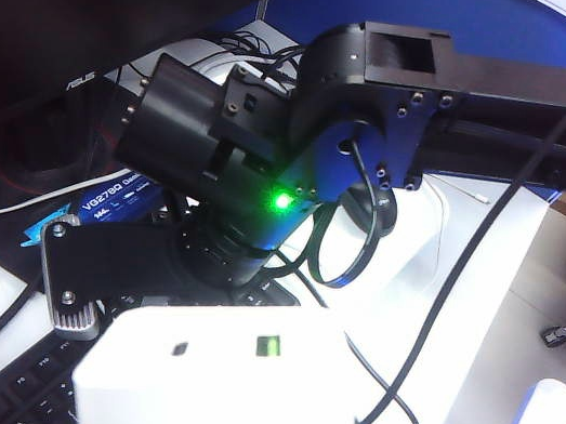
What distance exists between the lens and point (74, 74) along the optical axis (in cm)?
41.6

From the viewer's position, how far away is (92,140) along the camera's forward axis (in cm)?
56.5

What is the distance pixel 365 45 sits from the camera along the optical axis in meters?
0.23

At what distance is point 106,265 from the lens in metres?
0.29

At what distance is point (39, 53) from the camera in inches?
14.66

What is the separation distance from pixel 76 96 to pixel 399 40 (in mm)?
375

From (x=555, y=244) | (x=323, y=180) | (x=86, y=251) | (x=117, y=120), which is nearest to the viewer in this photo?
(x=323, y=180)

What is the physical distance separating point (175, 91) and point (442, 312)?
0.48 meters

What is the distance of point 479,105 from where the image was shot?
0.726ft

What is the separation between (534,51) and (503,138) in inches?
21.67

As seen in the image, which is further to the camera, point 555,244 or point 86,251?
point 555,244

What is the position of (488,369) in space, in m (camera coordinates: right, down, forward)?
(0.629, 0.482, 1.508)

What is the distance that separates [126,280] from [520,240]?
614 mm

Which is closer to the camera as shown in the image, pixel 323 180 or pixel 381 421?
pixel 323 180

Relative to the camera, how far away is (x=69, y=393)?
1.265 feet

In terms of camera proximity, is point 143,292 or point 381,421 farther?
point 381,421

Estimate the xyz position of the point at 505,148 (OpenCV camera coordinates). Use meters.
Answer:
(0.104, -0.030, 0.234)

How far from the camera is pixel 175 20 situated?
47.8cm

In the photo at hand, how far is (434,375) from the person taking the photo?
55.1 centimetres

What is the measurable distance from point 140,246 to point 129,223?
0.056ft

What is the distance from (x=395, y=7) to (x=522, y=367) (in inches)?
49.41

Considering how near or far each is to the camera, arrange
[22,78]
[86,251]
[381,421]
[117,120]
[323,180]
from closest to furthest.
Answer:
[323,180], [86,251], [22,78], [381,421], [117,120]

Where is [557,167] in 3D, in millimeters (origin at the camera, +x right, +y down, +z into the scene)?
(131, -21, 238)
